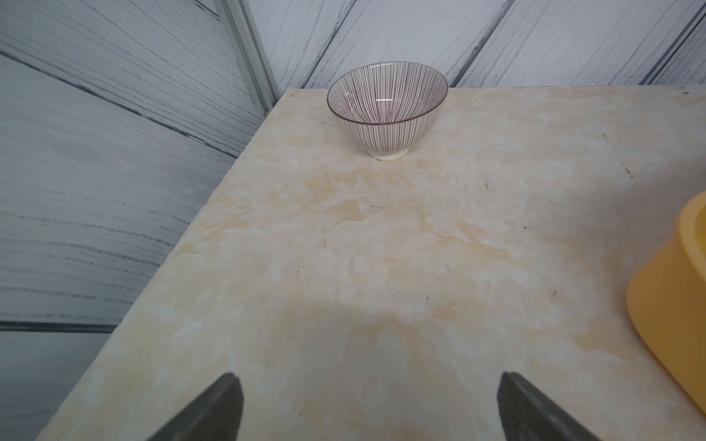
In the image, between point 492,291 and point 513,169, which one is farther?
point 513,169

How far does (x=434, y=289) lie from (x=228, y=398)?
14.2cm

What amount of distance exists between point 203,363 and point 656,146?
1.401 ft

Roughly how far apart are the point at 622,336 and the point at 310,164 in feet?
0.91

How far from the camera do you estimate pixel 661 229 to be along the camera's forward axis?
0.633 feet

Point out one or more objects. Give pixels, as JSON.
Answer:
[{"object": "clear ribbed bowl", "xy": [386, 105]}]

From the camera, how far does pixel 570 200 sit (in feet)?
0.72

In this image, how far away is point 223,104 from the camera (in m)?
0.40

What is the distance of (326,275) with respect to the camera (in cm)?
20.3

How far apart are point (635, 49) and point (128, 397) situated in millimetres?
571

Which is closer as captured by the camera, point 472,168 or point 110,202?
point 472,168

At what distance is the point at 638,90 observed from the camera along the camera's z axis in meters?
0.31

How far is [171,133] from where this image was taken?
1.108 ft

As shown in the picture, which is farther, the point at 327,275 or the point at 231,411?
the point at 327,275

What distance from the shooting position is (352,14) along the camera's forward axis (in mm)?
371

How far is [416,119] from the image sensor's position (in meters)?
0.23

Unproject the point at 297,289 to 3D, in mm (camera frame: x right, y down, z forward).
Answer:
(-41, 49, 199)

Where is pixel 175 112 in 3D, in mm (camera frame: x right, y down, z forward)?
(-223, -127, 342)
